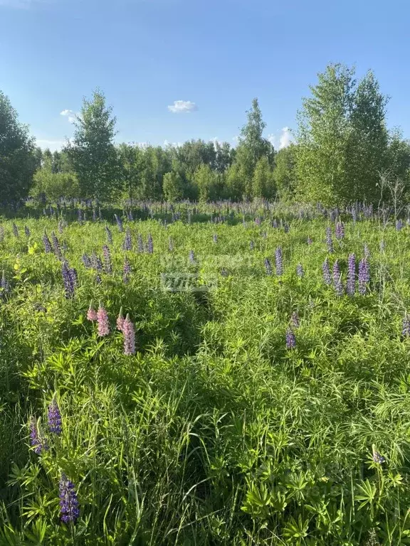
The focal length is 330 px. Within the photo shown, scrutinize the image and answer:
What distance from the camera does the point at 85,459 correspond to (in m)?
2.01

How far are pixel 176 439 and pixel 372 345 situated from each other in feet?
7.40

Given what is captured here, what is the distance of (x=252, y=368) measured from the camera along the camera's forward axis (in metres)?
3.19

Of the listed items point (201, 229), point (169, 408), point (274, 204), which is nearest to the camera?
point (169, 408)

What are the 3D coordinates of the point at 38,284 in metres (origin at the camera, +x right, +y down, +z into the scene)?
(-2.62, 0.17, 5.19)

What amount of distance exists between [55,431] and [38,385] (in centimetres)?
99

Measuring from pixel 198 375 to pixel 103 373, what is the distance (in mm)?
881

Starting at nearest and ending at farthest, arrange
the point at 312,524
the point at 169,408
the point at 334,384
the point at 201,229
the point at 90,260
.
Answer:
the point at 312,524
the point at 169,408
the point at 334,384
the point at 90,260
the point at 201,229

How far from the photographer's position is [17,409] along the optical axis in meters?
2.91

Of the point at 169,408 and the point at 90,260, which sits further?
the point at 90,260

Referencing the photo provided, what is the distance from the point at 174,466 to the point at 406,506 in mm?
1418

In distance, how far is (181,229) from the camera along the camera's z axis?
35.9ft

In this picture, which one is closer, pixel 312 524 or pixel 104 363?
pixel 312 524

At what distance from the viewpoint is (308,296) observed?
16.2ft

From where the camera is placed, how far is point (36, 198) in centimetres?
2019

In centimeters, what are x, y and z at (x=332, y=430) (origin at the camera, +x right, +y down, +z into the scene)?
(95, 118, 246)

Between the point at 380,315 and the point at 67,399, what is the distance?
3.78m

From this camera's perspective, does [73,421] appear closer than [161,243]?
Yes

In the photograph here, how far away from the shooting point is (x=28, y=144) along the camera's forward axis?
744 inches

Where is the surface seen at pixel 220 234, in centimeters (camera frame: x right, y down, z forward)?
(46, -114, 987)

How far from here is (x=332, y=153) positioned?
53.4 ft

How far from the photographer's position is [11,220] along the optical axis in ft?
41.4

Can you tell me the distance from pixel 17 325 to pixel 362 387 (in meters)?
3.81
